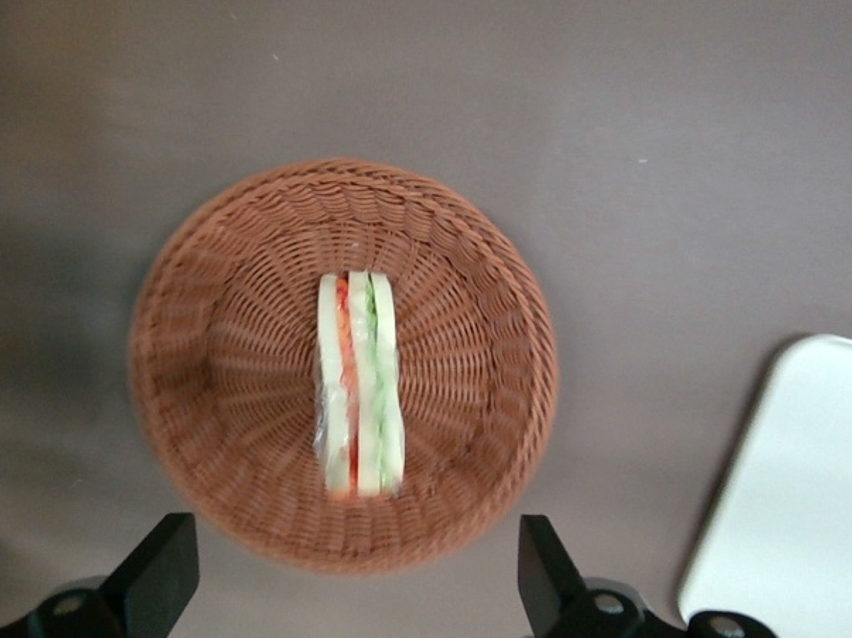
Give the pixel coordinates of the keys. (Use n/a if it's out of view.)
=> n/a
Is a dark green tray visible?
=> No
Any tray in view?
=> Yes
